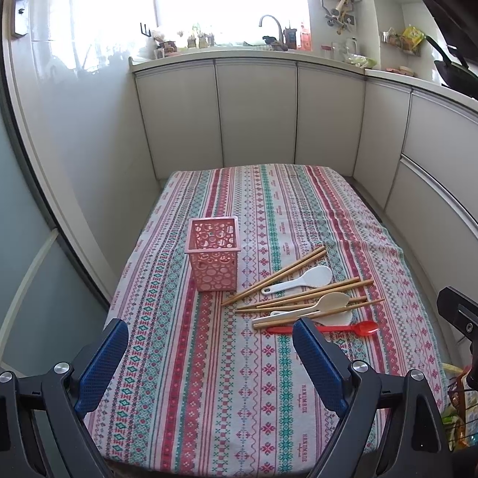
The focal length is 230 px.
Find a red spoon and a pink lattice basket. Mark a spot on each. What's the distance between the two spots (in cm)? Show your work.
Red spoon: at (364, 329), depth ≈ 29.0 cm
Pink lattice basket: at (214, 249), depth ≈ 31.0 cm
Difference in the image plane ≈ 27.0 cm
Depth difference = 31.0 − 29.0 = 2.0 cm
Distance = √(difference in the image plane² + depth difference²) = √(27.0² + 2.0²) = 27.1 cm
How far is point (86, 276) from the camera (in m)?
0.445
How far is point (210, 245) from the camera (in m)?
0.392
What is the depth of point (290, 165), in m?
0.703
